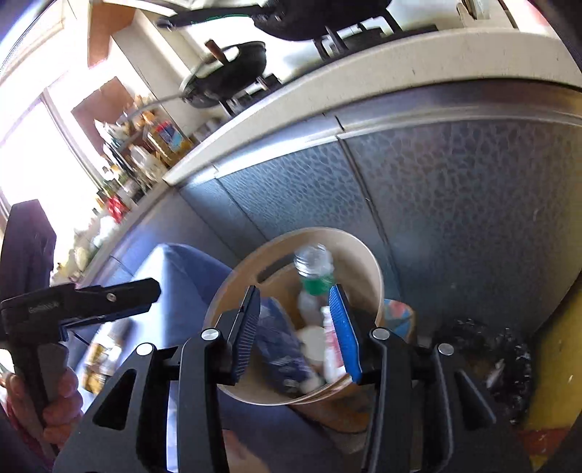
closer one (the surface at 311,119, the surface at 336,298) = surface at 336,298
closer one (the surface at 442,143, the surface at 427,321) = surface at 442,143
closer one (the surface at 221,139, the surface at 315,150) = surface at 315,150
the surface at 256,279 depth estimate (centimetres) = 31
